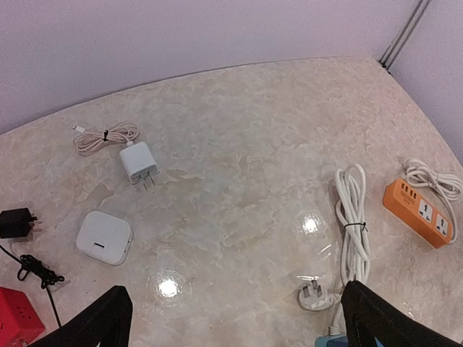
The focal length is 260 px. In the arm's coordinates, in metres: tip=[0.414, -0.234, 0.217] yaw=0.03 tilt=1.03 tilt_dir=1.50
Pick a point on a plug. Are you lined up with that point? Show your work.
Plug: at (140, 165)
Going straight down, the gripper lands at: (207, 311)
Error right in the image ≈ -0.094 m
Error up in the image ≈ 0.174 m
Image right, in the arm's axes = (cos(yaw), sin(yaw)) = (cos(0.03), sin(0.03)) = (1.000, 0.030)
Image up, in the arm's axes = (-sin(yaw), cos(yaw)) = (-0.030, 1.000)
Move = error right × image right + error up × image up = -0.094 × (1.000, 0.030) + 0.174 × (-0.030, 1.000) = (-0.099, 0.171) m
Target = tip + move = (0.414, -0.234) + (-0.099, 0.171) = (0.315, -0.063) m
Length of the move = √((-0.099)² + 0.171²) = 0.198 m
Lined up (within 0.02 m)? 0.198 ≥ 0.02, so no
